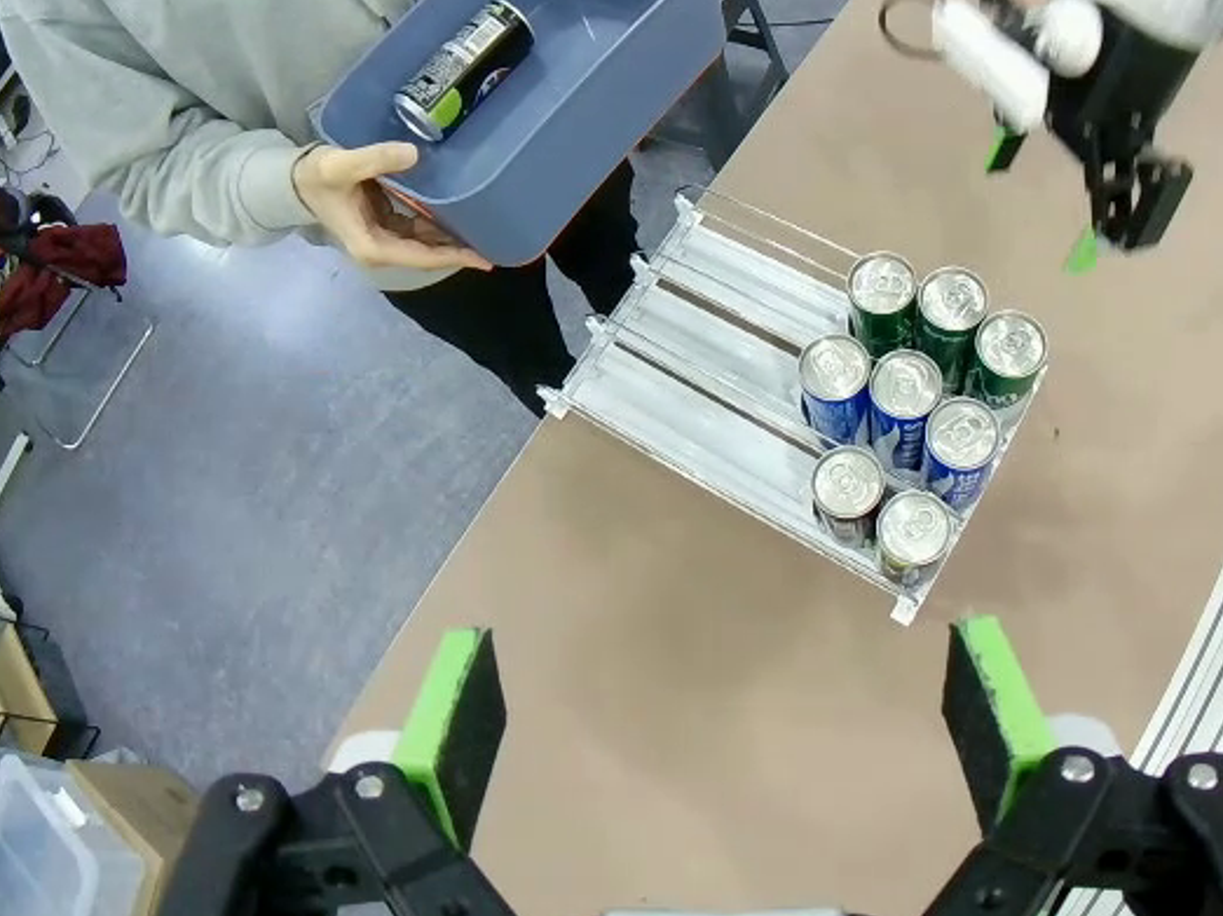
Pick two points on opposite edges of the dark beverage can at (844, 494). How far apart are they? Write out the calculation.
Actual span ≈ 4.9 cm
Opposite edges: (810, 486), (879, 502)
Apparent span = √((879 - 810)² + (502 - 486)²) = 71 px
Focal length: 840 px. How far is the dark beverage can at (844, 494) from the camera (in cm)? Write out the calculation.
Depth = focal length × actual span / apparent span = 840 × 4.9 / 71 = 58.0 cm
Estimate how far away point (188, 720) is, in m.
1.627
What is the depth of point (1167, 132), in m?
0.771
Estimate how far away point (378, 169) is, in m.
0.506
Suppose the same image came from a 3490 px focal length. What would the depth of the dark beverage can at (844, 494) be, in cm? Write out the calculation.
Depth = focal length × actual span / apparent span = 3490 × 4.9 / 71 = 240.9 cm
